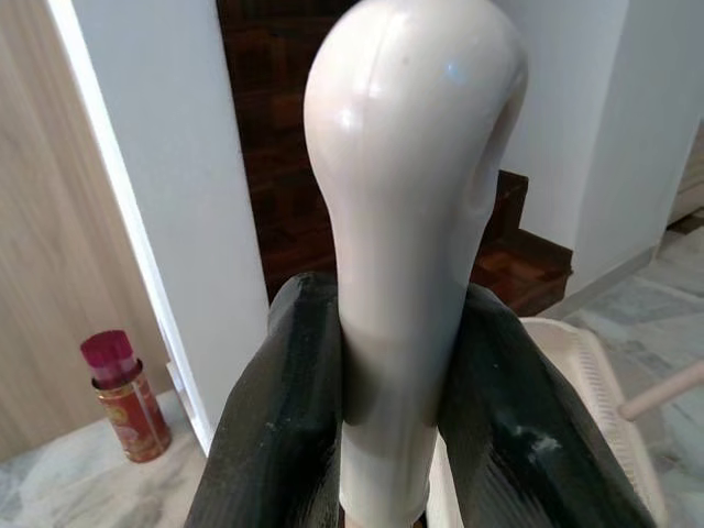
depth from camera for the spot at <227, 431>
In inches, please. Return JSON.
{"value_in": 2.3}
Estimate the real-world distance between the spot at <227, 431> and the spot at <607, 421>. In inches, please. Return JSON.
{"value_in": 22.1}
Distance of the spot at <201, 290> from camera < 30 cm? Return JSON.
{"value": false}
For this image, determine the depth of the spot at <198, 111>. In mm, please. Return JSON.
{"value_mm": 538}
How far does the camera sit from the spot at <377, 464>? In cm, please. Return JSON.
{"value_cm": 8.7}
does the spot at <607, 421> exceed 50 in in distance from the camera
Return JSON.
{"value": false}
